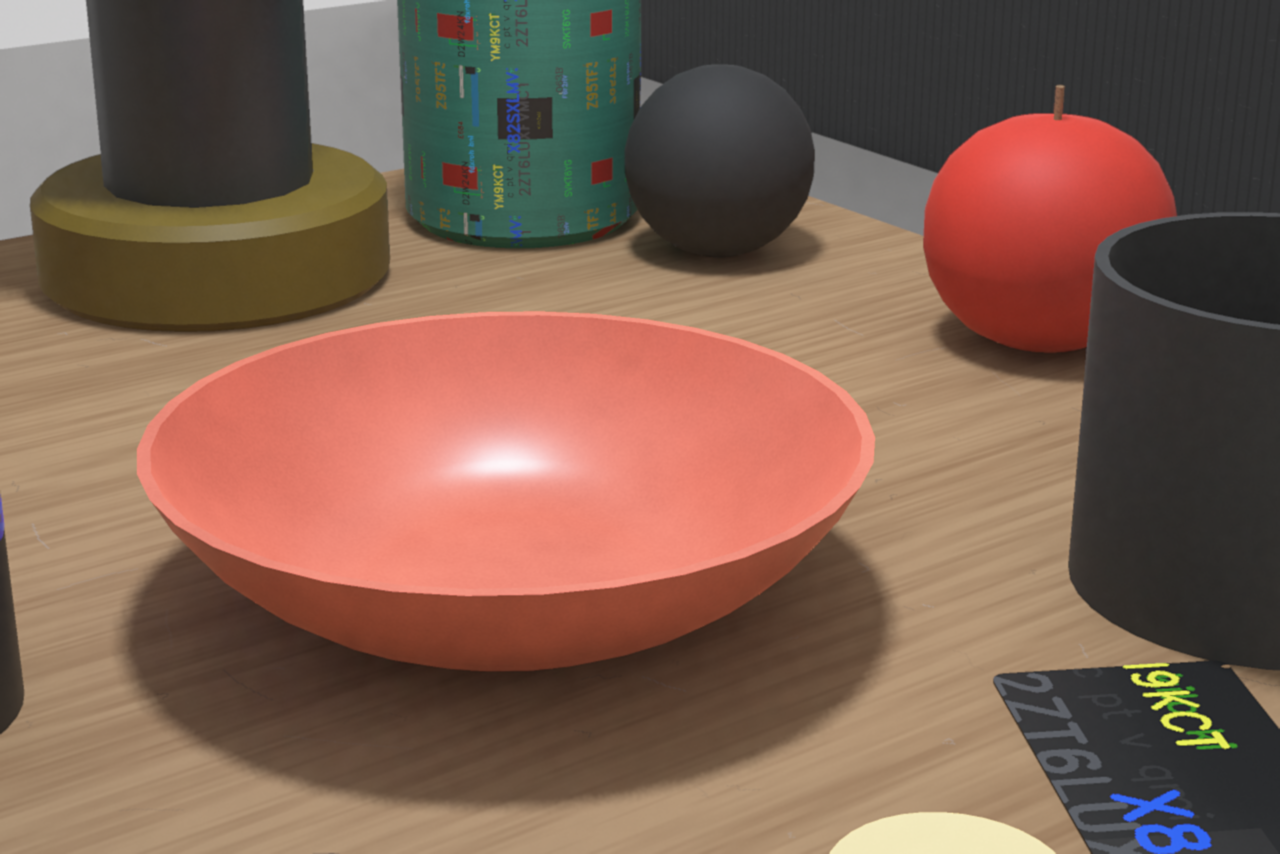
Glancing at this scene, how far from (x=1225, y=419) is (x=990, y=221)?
0.182m

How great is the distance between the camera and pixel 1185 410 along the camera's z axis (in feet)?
1.505

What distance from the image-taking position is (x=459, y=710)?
45.3cm

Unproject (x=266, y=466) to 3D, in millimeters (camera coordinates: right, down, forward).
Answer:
(-92, 10, 524)

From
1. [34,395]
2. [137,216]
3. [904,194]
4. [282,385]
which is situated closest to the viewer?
[282,385]

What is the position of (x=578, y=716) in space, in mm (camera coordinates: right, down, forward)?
(-13, 62, 451)

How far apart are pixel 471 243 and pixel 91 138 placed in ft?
12.420

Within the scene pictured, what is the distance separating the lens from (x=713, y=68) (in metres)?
0.726

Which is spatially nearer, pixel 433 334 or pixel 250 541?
pixel 250 541

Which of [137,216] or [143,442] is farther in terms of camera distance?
[137,216]

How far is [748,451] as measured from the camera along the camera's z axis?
0.532 metres

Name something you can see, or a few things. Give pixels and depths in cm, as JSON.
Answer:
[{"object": "bowl", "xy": [506, 482], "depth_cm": 54.9}]

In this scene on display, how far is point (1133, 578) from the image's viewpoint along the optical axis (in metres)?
0.482

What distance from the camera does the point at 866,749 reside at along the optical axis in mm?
439

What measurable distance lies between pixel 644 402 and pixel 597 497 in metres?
0.030

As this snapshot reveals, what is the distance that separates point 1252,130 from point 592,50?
9.636ft

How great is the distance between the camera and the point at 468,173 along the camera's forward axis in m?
0.744

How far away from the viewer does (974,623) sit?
49.1 centimetres
